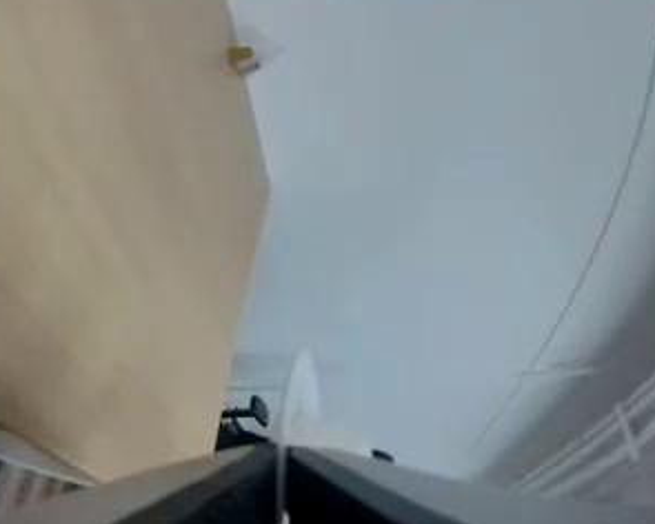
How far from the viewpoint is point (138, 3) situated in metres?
0.34

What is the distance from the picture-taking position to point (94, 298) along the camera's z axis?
25.7cm

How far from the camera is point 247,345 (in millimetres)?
1643

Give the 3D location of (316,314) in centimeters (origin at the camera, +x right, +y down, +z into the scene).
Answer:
(-4.6, 23.5, 150.0)

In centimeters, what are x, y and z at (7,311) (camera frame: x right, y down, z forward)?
(-21.4, 3.1, 16.3)

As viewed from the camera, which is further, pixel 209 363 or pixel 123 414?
pixel 209 363

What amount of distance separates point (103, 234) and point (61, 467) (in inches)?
8.66

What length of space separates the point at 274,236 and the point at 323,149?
14.59 inches

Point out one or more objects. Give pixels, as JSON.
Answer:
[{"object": "plate", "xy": [296, 398]}]

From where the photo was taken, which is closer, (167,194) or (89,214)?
(89,214)

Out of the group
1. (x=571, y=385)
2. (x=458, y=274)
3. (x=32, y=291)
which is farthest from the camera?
(x=571, y=385)

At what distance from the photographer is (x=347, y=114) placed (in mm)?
955

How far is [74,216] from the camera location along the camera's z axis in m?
0.24

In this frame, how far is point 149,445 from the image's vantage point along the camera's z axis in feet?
1.02

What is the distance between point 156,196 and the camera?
385mm

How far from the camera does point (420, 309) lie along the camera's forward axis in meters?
1.50

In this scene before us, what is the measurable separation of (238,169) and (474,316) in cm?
128.4

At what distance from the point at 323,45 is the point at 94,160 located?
771 mm
